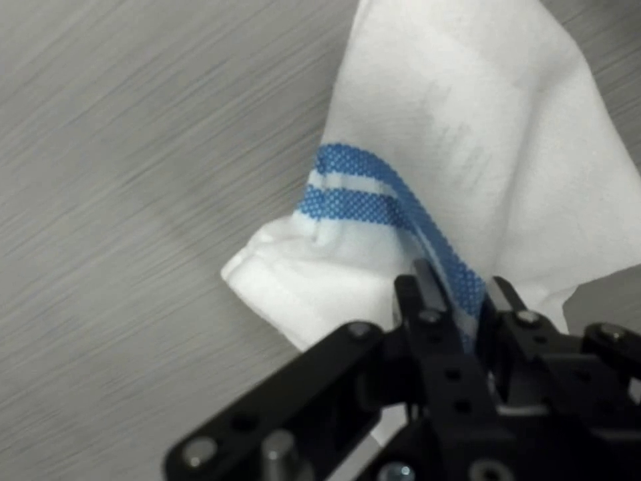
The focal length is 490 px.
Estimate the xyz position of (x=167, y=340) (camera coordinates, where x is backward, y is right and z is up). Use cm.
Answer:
(-27.2, -8.2, -5.4)

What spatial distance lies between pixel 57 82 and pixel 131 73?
0.108 ft

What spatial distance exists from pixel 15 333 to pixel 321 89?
218 millimetres

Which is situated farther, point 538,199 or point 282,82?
point 282,82

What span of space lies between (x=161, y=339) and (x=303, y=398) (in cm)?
19.6

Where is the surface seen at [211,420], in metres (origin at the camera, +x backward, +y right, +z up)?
(-0.091, -0.020, -0.033)

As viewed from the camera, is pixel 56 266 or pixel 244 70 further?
pixel 56 266

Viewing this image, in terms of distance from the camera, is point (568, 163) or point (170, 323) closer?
point (568, 163)

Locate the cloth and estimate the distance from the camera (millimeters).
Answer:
(470, 114), 147 millimeters

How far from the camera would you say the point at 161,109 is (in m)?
0.21

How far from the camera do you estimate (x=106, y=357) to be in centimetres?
28.4

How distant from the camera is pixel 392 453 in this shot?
8.6 cm

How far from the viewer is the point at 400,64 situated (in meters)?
0.15

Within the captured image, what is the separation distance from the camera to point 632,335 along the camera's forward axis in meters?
0.12

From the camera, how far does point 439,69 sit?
0.15 meters

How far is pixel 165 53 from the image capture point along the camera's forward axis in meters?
0.20

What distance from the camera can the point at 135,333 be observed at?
273mm

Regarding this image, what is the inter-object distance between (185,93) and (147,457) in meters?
0.23
